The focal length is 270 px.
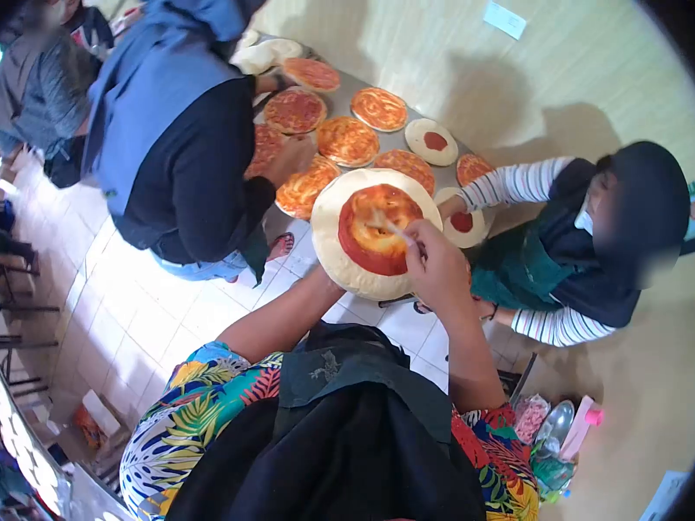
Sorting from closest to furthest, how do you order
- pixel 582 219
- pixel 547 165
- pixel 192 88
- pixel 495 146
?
pixel 192 88 → pixel 582 219 → pixel 547 165 → pixel 495 146

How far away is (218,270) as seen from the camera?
22.91 inches

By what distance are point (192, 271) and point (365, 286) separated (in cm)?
40.8

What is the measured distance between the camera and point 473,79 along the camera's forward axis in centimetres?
58.9

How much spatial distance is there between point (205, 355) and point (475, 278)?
3.005 feet

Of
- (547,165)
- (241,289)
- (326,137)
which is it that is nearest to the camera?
(547,165)

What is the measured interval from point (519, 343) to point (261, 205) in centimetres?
181.9

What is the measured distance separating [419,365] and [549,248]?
3.607 feet

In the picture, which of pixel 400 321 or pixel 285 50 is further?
pixel 400 321

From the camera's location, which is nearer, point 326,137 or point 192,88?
point 192,88

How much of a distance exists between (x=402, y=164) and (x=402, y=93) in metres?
0.313

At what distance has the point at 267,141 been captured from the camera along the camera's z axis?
2.411ft

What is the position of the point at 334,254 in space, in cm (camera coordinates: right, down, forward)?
(-1.7, -0.8, 35.2)

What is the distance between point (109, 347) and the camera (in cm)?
104.7

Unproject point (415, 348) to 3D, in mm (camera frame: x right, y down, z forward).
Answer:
(377, 480, 1380)

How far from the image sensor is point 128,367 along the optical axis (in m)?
1.070

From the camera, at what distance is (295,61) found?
2.279ft

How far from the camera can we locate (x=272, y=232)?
140.3 cm

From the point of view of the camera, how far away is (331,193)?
1.199ft

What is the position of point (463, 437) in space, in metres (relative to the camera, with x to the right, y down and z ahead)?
(0.123, 0.178, 0.211)

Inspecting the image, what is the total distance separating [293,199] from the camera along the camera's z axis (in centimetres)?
70.3

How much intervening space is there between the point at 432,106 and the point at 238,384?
96.9 centimetres

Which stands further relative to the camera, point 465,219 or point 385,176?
point 465,219
